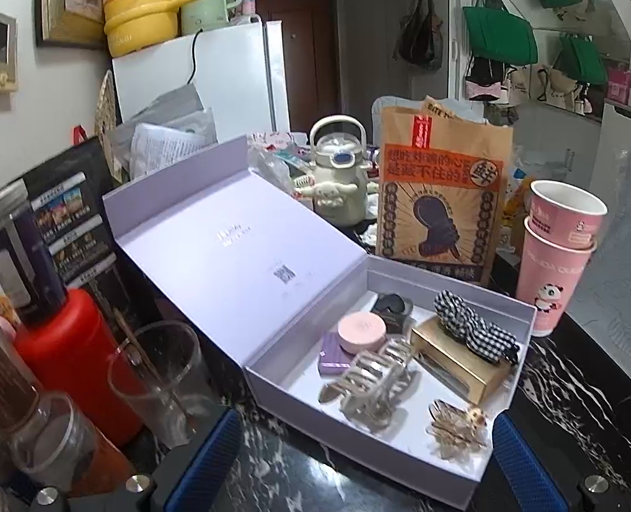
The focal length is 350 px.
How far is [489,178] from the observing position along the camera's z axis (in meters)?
0.36

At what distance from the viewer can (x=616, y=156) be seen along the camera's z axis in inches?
44.84

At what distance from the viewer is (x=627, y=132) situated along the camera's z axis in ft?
3.47

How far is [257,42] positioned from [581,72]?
2008mm

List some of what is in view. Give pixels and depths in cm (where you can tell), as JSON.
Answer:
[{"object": "brown paper bag", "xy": [440, 195], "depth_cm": 38.6}, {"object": "empty glass", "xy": [159, 378]}, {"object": "lavender box", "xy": [366, 447], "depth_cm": 24.1}, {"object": "red bottle", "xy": [78, 361], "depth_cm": 24.6}]

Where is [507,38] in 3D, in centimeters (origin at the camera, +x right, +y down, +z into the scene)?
(95.1, -123.4, 143.3)

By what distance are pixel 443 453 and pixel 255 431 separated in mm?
177

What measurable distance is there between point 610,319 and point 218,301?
0.86 metres

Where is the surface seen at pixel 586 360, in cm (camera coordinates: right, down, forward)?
(31.9, 11.3, 31.2)

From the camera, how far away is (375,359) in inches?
11.43

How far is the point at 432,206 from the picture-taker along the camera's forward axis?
0.40m

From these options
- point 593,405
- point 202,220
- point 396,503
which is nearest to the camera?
point 396,503

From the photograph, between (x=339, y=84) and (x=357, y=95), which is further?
(x=339, y=84)

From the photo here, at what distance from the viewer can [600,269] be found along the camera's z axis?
2.223 ft

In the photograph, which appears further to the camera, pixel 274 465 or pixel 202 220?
pixel 202 220

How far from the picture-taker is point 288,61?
3428 mm

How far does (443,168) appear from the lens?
0.37 metres

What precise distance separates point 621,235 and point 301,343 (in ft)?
2.71
